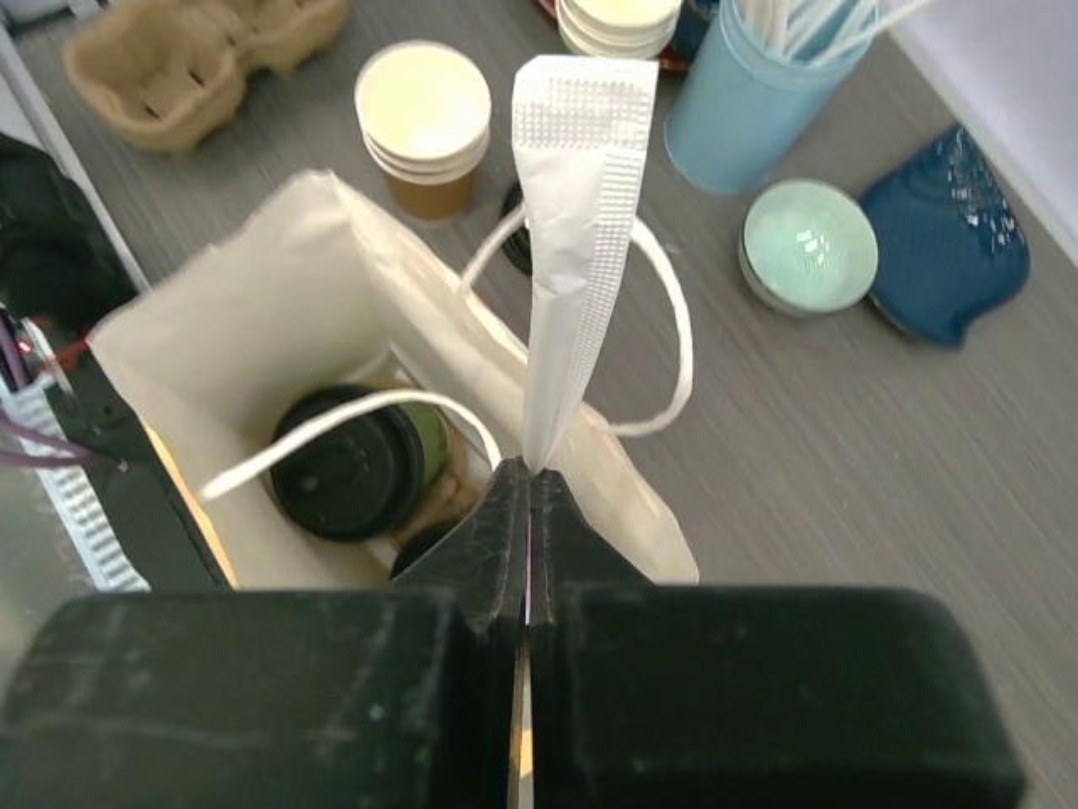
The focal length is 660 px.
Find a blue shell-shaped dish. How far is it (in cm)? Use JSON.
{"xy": [949, 235], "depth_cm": 56.9}
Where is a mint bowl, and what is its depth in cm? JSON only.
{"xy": [805, 248], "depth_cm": 54.1}
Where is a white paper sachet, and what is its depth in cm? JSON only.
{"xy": [578, 223], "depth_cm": 10.1}
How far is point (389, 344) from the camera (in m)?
0.44
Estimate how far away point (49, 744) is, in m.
0.03
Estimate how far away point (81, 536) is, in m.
0.46
